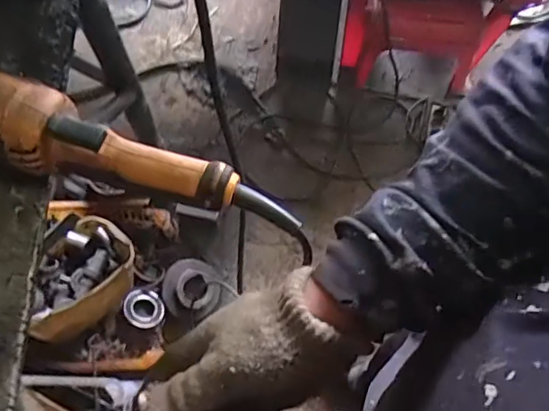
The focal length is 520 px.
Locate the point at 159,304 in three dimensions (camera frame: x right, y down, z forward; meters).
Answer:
(-0.258, 0.222, 1.172)

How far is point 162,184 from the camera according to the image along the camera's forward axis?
0.35 meters

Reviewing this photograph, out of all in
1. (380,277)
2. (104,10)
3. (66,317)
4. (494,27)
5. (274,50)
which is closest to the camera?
(380,277)

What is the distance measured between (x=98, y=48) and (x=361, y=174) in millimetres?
777

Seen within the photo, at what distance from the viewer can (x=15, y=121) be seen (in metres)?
0.34

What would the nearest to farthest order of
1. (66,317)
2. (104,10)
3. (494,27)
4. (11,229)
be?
(11,229) → (104,10) → (66,317) → (494,27)

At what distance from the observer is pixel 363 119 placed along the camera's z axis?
147.1 cm

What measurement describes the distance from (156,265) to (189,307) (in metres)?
0.13

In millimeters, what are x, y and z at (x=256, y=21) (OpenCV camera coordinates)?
(-53, -536, 1523)

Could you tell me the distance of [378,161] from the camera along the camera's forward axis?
137.1 cm

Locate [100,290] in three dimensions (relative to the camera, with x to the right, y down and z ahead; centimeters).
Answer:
(-33.5, 16.5, 101.0)

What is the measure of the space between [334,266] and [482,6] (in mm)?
1158

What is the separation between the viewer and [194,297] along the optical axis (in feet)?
3.91

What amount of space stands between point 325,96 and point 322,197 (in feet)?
0.94

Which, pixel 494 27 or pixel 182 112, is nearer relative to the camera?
pixel 494 27

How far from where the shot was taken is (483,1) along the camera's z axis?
124.0 cm

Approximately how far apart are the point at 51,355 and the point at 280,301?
91.1cm

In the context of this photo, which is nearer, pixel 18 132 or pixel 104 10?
pixel 18 132

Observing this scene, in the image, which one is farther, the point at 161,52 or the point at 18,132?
the point at 161,52

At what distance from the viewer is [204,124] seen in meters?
1.42

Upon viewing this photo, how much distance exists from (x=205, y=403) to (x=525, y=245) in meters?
0.21

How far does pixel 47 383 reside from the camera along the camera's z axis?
92.4cm

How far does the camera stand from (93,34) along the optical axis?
0.73 meters
